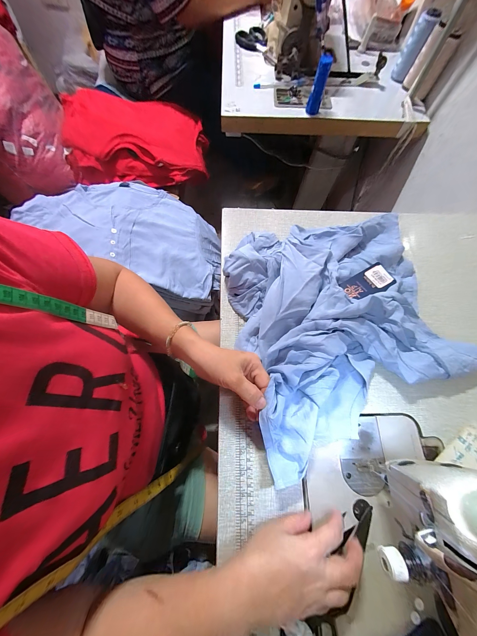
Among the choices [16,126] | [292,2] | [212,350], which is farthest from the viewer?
[16,126]

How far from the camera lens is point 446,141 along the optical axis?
53.5 cm

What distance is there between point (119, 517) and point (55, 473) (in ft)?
0.482

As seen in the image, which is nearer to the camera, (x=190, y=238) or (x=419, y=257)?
(x=419, y=257)

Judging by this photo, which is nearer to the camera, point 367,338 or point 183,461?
point 367,338

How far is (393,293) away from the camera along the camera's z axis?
347 millimetres

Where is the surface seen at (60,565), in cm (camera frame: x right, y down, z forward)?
(-15.5, 21.6, 19.4)

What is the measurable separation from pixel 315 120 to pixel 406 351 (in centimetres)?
59.3

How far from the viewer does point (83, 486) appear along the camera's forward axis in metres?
0.214

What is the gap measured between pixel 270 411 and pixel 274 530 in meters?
0.124

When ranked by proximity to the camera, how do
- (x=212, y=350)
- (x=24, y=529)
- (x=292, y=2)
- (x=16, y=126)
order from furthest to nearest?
(x=16, y=126) > (x=292, y=2) > (x=212, y=350) > (x=24, y=529)

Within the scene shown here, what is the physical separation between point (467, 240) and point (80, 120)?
1.176m

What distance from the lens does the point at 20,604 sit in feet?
0.547

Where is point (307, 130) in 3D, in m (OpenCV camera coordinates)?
(0.182, -0.492, 0.583)

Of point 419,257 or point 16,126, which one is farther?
point 16,126

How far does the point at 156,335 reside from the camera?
325mm

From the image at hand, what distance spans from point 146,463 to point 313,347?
29.7cm

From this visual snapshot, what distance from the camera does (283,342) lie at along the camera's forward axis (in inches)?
12.24

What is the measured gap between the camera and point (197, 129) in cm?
84.2

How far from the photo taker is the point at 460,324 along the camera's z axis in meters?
0.383

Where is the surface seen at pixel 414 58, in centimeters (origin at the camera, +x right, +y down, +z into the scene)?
(45.5, -66.9, 57.5)

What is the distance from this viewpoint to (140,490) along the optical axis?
31.9 cm

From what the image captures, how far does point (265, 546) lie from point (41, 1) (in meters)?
2.321
